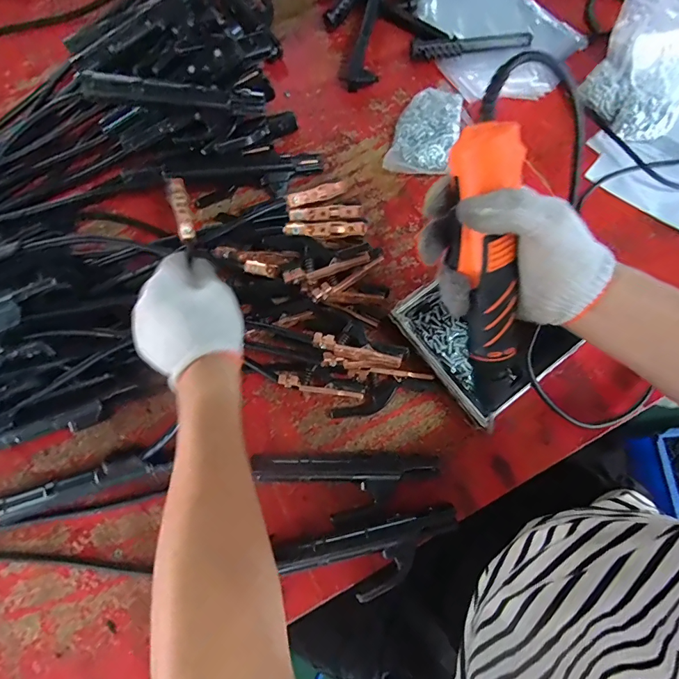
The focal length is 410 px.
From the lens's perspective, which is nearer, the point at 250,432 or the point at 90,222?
the point at 250,432

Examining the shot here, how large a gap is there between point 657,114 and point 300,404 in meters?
0.591

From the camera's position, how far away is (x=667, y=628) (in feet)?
0.850

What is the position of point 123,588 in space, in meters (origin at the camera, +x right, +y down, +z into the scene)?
(-0.219, 0.252, 0.416)

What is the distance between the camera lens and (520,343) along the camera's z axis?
0.425m

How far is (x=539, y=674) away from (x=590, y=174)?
0.568 meters

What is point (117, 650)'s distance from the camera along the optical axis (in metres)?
0.397

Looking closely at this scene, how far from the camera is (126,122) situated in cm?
50.2

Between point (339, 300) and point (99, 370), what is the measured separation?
274mm

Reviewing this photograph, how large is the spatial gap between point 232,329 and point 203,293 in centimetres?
4.3

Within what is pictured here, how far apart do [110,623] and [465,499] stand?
37.4 centimetres

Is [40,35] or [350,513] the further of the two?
[40,35]

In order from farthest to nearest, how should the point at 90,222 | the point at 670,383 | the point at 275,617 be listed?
1. the point at 90,222
2. the point at 670,383
3. the point at 275,617

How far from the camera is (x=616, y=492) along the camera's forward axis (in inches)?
18.57

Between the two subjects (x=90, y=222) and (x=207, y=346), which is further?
(x=90, y=222)

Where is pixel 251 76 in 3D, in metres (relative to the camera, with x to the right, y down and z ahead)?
(-0.108, -0.322, 0.503)

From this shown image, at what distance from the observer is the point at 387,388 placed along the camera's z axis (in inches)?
18.21

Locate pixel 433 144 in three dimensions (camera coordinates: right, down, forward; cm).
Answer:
(12.4, -25.7, 54.1)

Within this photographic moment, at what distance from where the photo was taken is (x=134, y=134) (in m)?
0.504

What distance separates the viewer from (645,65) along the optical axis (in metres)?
0.515

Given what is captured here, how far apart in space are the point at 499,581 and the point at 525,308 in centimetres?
25.3

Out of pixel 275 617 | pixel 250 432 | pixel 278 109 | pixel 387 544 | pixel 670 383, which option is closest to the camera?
pixel 275 617

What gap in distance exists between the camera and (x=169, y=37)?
47.5 centimetres
